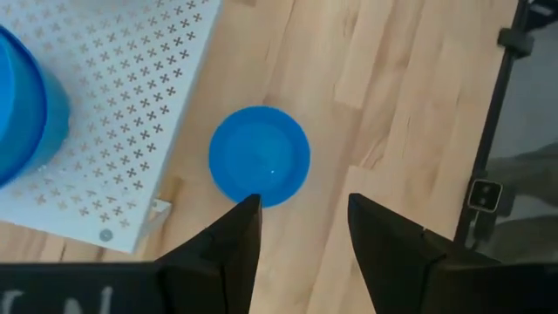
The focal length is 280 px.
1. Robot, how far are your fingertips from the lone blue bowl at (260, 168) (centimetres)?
26.9
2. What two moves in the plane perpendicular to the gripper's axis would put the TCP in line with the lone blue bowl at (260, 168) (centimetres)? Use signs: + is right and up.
(-3.9, -8.4)
